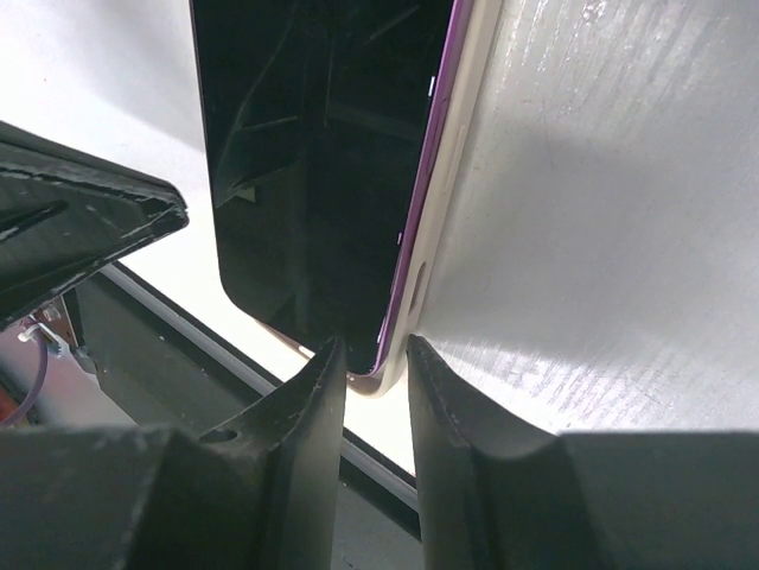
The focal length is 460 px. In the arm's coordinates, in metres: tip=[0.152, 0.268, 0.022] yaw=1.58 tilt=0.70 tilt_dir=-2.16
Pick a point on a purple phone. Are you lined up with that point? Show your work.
Purple phone: pixel (327, 92)
Where the gripper would land if lowered vertically: (379, 343)
Offset right in the image: about -0.009 m
Offset up in the image: about 0.076 m
Image right, in the arm's axes = (cos(yaw), sin(yaw)) = (cos(1.58), sin(1.58)) = (-0.009, 1.000)
Image up, in the arm's axes = (-sin(yaw), cos(yaw)) = (-1.000, -0.009)
Move = offset right * image right + offset up * image up = -0.009 * (-0.009, 1.000) + 0.076 * (-1.000, -0.009) = (-0.076, -0.010) m
Goal = tip + move = (0.152, 0.268) + (-0.076, -0.010) = (0.076, 0.258) m
Distance to move = sqrt((-0.076)^2 + (-0.010)^2) = 0.077 m
Lined up (within 0.02 m)? 0.077 >= 0.02, so no
